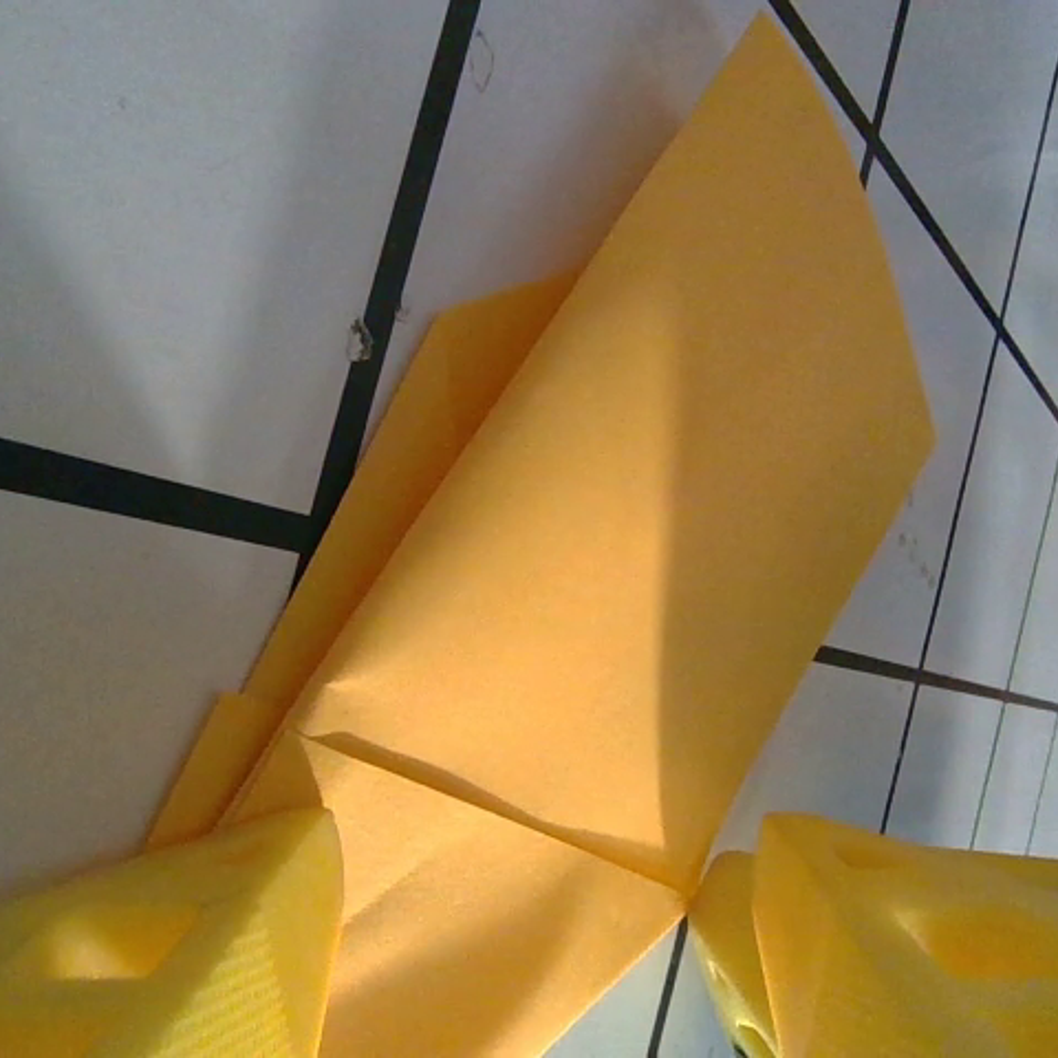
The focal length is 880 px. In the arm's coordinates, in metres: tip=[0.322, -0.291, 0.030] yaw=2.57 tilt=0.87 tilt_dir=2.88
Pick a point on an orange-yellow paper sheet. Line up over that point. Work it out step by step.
Orange-yellow paper sheet: pixel (541, 682)
Going straight down, the gripper lands at: (438, 799)
Offset right in the image: about 0.017 m
Offset up in the image: about 0.010 m
Image right, in the arm's axes = (cos(yaw), sin(yaw)) = (cos(2.57), sin(2.57)) = (-0.841, 0.541)
Image up, in the arm's axes = (-sin(yaw), cos(yaw)) = (-0.541, -0.841)
Move = offset right * image right + offset up * image up = 0.017 * (-0.841, 0.541) + 0.010 * (-0.541, -0.841) = (-0.020, 0.001) m
New position = tip + move = (0.322, -0.291) + (-0.020, 0.001) = (0.302, -0.290) m
Distance to move = sqrt((-0.020)^2 + 0.001^2) = 0.02002 m
Lined up before the move (within 0.02 m)? 0.02002 >= 0.02, so no
